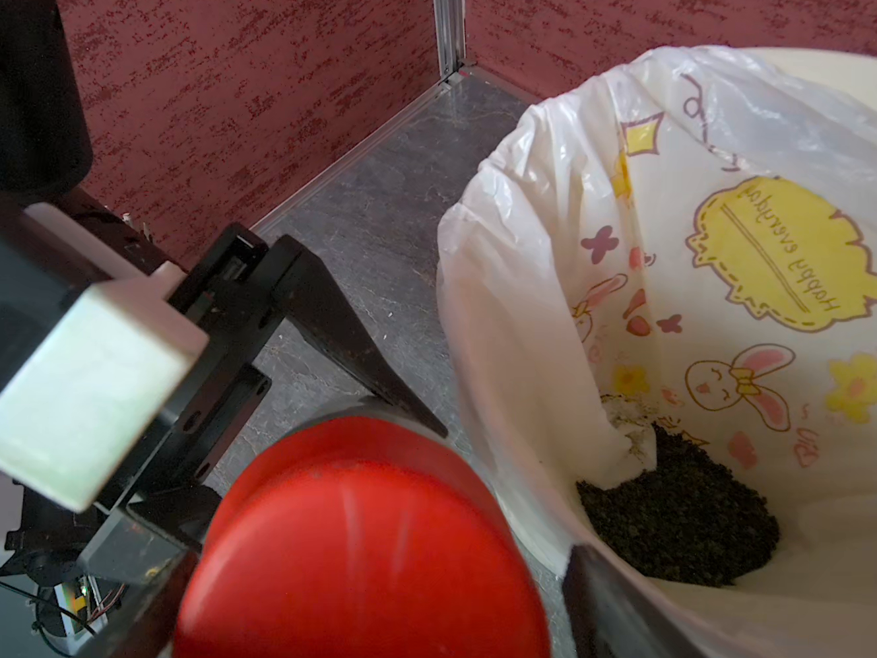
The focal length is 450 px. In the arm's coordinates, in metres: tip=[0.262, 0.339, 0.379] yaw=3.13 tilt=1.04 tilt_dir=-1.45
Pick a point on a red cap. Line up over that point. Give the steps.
Red cap: pixel (362, 612)
Going straight down, the gripper lands at: (381, 579)
Offset right in the picture ≈ 0.001 m
Offset up in the picture ≈ -0.006 m
Picture right, in the arm's axes = (cos(yaw), sin(yaw)) = (cos(3.13), sin(3.13)) = (-1.000, 0.012)
Picture up, in the arm's axes = (-sin(yaw), cos(yaw)) = (-0.012, -1.000)
Move = offset right × picture right + offset up × picture up = 0.001 × (-1.000, 0.012) + (-0.006) × (-0.012, -1.000) = (-0.001, 0.006) m
Target = tip + move = (0.262, 0.339) + (-0.001, 0.006) = (0.261, 0.345) m
Length of the move = √((-0.001)² + 0.006²) = 0.006 m
Lined up before moving (within 0.02 m)? 0.006 < 0.02, so yes
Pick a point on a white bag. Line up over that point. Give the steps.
White bag: pixel (710, 247)
Going straight down, the gripper lands at: (381, 579)
Offset right in the picture ≈ 0.167 m
Offset up in the picture ≈ 0.170 m
Picture right, in the arm's axes = (cos(yaw), sin(yaw)) = (cos(3.13), sin(3.13)) = (-1.000, 0.012)
Picture up, in the arm's axes = (-sin(yaw), cos(yaw)) = (-0.012, -1.000)
Move = offset right × picture right + offset up × picture up = 0.167 × (-1.000, 0.012) + 0.170 × (-0.012, -1.000) = (-0.169, -0.168) m
Target = tip + move = (0.262, 0.339) + (-0.169, -0.168) = (0.093, 0.171) m
Length of the move = √((-0.169)² + (-0.168)²) = 0.238 m
Lined up before moving (within 0.02 m)? 0.238 ≥ 0.02, so no
